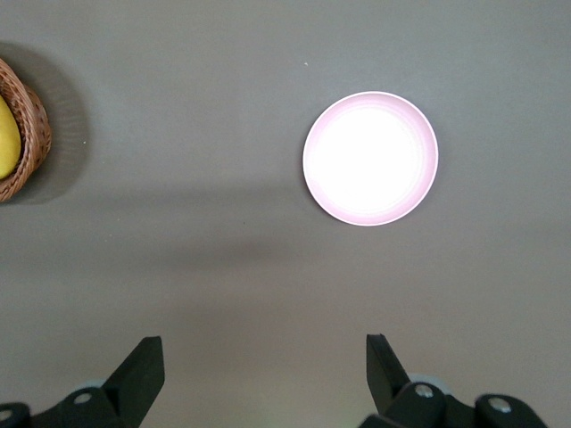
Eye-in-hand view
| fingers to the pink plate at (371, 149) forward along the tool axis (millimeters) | 368 |
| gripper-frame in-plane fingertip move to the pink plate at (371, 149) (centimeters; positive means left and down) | [-14.0, -11.7] |
